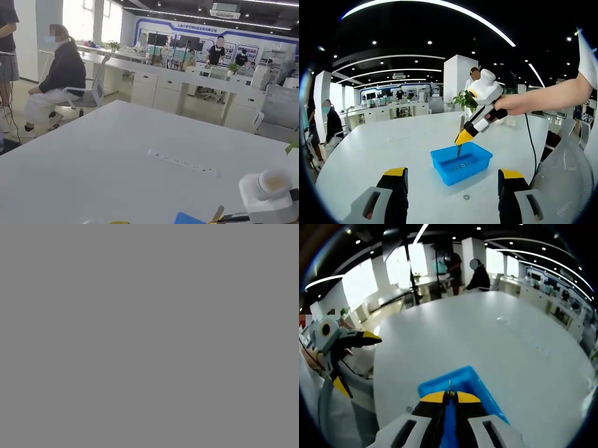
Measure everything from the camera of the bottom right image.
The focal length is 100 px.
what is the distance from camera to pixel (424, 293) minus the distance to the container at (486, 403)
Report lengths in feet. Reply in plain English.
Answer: The difference in camera distance, pixel (424, 293) minus the container at (486, 403), is 7.8 feet.
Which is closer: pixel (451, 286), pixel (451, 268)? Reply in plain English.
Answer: Measured from the camera, the closer of pixel (451, 286) and pixel (451, 268) is pixel (451, 268).
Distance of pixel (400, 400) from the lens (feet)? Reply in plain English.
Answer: In this image, the depth of pixel (400, 400) is roughly 0.7 feet.
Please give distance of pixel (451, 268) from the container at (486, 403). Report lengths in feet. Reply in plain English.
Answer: Measured in 3D, the distance from pixel (451, 268) to the container at (486, 403) is 7.7 feet.
